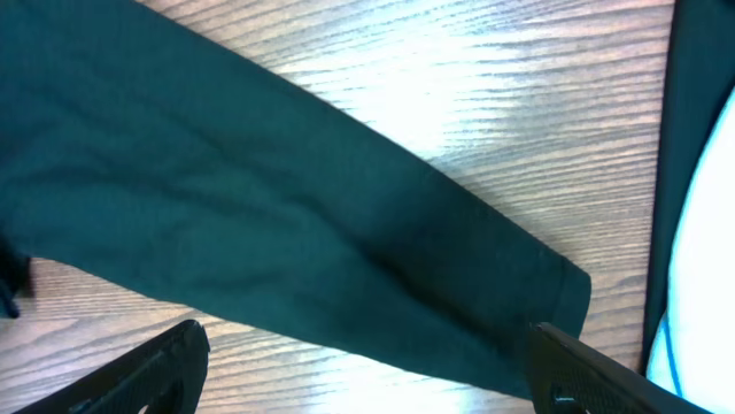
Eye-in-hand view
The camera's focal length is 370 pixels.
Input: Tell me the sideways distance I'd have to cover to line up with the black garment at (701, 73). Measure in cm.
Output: right: 18.7
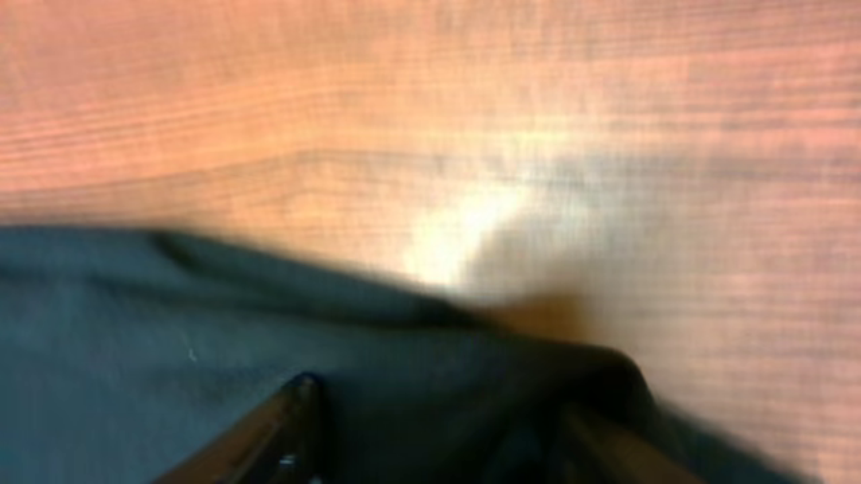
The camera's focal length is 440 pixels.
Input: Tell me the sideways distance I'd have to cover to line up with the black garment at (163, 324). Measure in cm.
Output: left: 8.8
